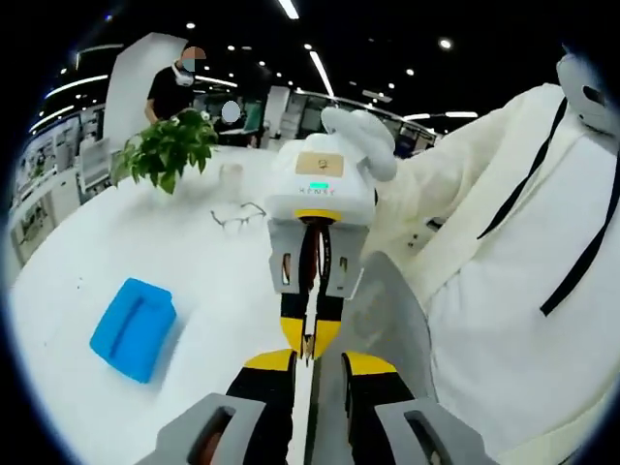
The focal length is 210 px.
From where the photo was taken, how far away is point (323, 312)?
0.549 feet

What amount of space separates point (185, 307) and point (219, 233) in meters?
0.249

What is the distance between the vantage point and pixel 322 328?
6.60 inches

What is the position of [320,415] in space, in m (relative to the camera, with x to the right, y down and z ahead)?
(-0.003, 0.238, 0.230)

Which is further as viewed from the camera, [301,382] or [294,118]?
[294,118]

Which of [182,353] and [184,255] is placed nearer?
[182,353]

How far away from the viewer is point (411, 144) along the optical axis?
189.33 inches

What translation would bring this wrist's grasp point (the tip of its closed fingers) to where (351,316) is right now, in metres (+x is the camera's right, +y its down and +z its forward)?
(0.048, 0.057, 0.237)

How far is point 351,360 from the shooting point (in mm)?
93

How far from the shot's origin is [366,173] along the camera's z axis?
0.366 feet

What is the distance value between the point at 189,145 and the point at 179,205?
216 mm

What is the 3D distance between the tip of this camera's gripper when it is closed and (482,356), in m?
0.142

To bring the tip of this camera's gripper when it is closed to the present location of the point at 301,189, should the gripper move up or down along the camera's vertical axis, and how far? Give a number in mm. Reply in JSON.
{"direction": "up", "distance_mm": 90}

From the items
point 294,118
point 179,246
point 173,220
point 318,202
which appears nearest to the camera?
point 318,202

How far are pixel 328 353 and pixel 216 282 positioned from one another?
10.31 inches

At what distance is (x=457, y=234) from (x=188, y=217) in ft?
2.209

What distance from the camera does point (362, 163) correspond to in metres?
0.107

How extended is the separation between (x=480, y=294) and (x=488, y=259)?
0.039 meters

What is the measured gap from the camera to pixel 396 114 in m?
4.481

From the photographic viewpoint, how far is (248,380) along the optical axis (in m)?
0.069

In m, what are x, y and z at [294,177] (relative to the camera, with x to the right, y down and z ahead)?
(-0.015, -0.039, 0.101)

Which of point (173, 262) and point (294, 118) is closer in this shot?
point (173, 262)

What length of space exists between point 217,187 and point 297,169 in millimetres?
797

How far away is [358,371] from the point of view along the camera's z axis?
0.269 ft

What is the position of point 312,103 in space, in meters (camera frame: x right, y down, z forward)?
(-0.280, -4.209, 4.669)

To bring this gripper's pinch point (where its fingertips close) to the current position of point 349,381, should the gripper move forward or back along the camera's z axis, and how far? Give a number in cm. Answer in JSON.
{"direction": "back", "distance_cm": 4.1}

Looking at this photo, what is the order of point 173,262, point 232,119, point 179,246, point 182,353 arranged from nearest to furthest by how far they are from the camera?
point 182,353, point 173,262, point 179,246, point 232,119
